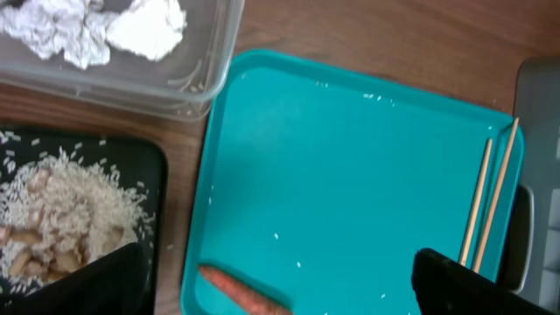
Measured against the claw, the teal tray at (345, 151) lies right.
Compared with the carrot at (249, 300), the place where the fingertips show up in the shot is higher.
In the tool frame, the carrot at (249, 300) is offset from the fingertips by 1.3 inches left, 7.4 inches down and 5.0 inches forward.
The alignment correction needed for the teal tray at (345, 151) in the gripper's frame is 2.9 inches right and 2.6 inches down.
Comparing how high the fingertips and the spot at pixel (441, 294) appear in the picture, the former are higher.
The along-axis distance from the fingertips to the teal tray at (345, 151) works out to 9.0 inches.
